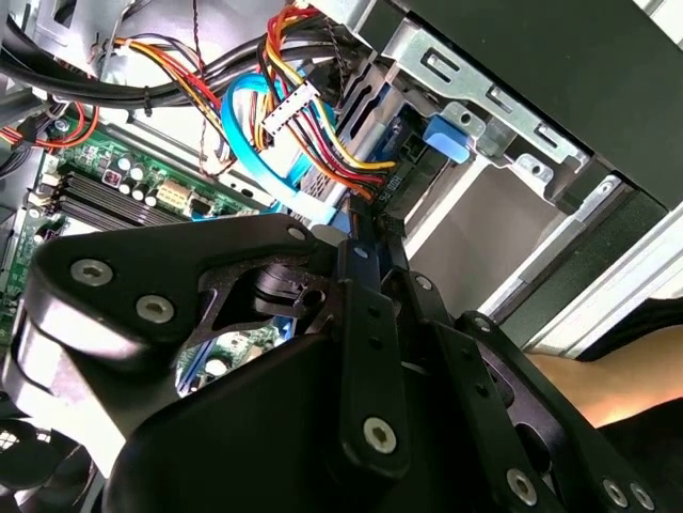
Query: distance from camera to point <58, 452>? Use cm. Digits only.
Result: 32.1
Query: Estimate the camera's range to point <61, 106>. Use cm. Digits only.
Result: 25.5
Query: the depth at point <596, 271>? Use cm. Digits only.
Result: 16.8
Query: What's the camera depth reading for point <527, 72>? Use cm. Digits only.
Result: 12.7
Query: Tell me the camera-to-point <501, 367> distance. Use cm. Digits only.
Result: 10.9
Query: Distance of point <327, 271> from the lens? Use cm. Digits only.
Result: 11.4
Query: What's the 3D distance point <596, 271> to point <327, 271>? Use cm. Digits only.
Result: 11.9
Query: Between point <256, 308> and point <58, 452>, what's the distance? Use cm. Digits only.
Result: 31.9
